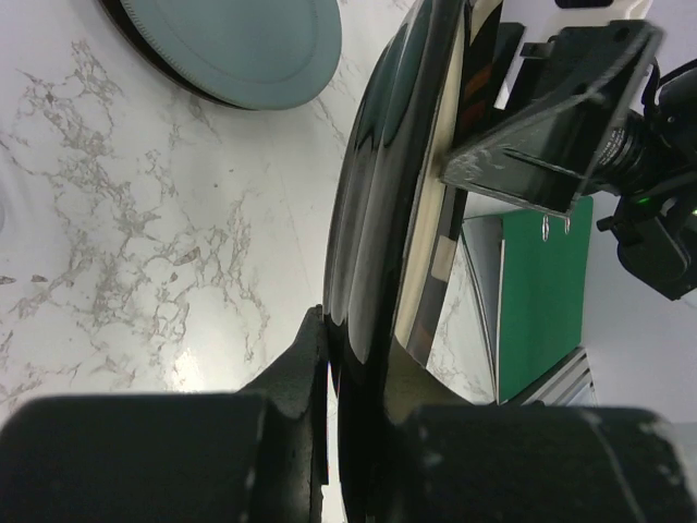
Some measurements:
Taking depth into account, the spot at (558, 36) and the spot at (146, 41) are 300 millimeters apart.
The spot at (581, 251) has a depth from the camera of 763 millimeters.
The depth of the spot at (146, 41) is 332 millimeters.
